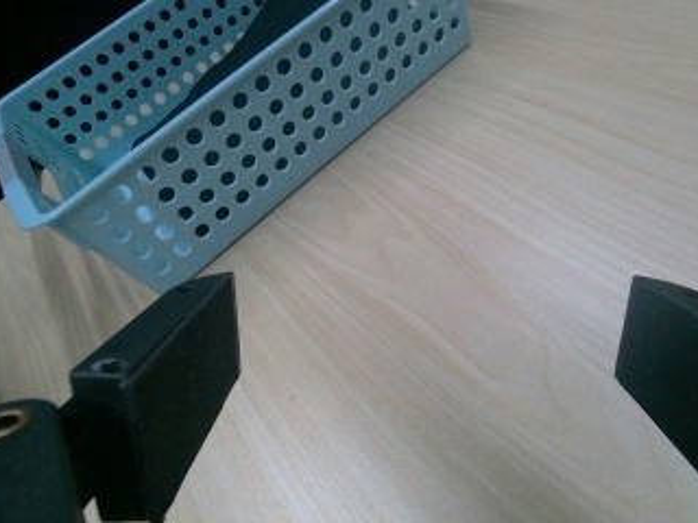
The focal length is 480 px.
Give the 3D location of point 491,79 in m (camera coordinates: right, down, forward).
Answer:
(0.092, -0.117, 0.299)

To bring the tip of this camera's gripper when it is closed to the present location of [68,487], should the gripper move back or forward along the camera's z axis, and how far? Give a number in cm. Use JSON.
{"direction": "back", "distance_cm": 6.1}

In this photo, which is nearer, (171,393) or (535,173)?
(171,393)

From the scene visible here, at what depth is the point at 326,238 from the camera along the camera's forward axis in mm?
271

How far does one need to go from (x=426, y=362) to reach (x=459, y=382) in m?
0.017

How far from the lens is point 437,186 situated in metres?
0.262

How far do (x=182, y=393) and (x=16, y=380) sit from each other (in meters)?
0.291

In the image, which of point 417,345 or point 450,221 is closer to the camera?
point 417,345

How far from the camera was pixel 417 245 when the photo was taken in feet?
0.794

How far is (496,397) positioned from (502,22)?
0.908 ft

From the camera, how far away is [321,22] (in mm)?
253

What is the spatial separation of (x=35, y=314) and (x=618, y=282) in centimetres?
35.7

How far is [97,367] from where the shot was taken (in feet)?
0.214

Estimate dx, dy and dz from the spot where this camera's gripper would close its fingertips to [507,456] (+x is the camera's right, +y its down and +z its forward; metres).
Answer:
(0.041, 0.064, 0.056)

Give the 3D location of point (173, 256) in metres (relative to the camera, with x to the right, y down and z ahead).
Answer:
(-0.098, -0.003, 0.275)

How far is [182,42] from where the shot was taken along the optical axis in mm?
403

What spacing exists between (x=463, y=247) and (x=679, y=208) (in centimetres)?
9.6

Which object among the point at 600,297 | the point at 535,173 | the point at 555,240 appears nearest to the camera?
the point at 600,297

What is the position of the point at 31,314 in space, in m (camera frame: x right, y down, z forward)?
(-0.216, 0.037, 0.338)

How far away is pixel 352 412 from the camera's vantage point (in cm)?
20.2

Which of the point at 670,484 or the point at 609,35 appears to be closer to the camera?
the point at 670,484

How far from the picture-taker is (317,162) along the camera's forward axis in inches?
11.85

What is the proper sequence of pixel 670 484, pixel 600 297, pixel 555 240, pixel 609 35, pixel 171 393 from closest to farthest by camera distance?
pixel 171 393 → pixel 670 484 → pixel 600 297 → pixel 555 240 → pixel 609 35

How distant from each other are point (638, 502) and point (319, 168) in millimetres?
238

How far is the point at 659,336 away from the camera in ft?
0.230

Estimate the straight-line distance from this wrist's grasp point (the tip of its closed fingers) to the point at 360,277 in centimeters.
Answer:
13.3

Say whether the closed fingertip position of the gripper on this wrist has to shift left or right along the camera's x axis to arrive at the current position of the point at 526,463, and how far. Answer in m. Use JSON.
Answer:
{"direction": "right", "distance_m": 0.047}
